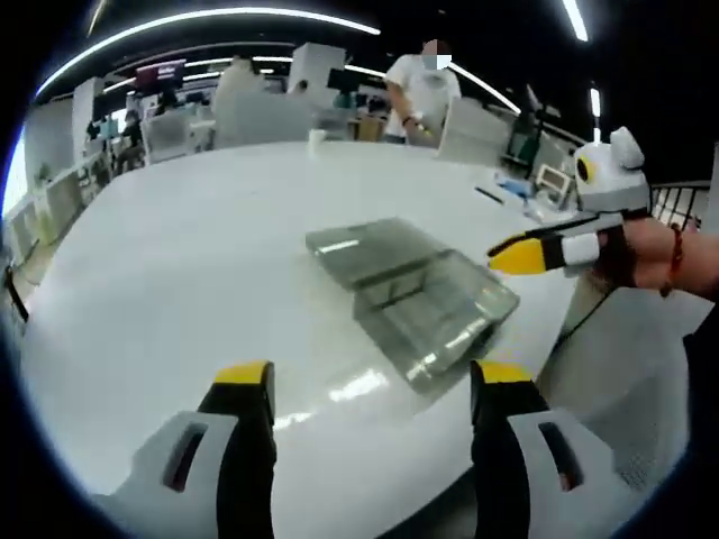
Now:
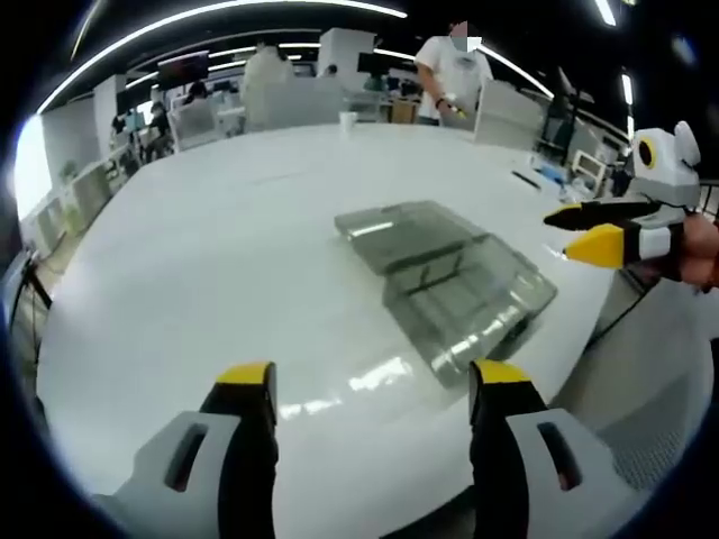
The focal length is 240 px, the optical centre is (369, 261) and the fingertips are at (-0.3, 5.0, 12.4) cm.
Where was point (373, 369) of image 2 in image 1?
[348, 380]
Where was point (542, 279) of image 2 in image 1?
[505, 289]
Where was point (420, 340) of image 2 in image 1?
[392, 351]
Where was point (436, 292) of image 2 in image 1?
[404, 306]
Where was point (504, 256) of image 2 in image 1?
[468, 270]
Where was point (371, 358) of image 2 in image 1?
[345, 369]
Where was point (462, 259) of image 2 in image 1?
[427, 274]
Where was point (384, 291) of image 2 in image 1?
[354, 306]
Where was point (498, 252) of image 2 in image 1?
[461, 266]
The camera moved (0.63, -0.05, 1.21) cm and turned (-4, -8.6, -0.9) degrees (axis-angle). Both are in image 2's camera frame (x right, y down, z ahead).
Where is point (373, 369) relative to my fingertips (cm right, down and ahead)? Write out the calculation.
Same point in image 1: (348, 380)
Lens distortion: too large to triangulate
Depth ≈ 18.6 cm
Right of the camera ≈ 0.3 cm
Down from the camera ≈ 9.1 cm
Offset = (right, down, depth) − fingertips = (0.3, 9.1, 18.6) − (-0.3, 5.0, 12.4) = (0.6, 4.1, 6.2) cm
Between the fingers? no
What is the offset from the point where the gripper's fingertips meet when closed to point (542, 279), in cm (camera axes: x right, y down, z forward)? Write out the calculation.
Same point in image 1: (505, 289)
Lens distortion: too large to triangulate
Depth ≈ 21.7 cm
Right of the camera ≈ 19.4 cm
Down from the camera ≈ 2.0 cm
Offset = (right, down, depth) − fingertips = (19.4, 2.0, 21.7) − (-0.3, 5.0, 12.4) = (19.7, -3.0, 9.3) cm
Between the fingers? no
